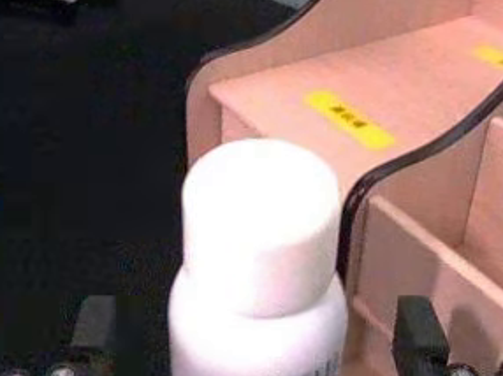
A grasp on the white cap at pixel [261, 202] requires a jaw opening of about 3.3 cm.
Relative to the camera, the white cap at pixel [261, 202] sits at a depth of 14.6 cm.
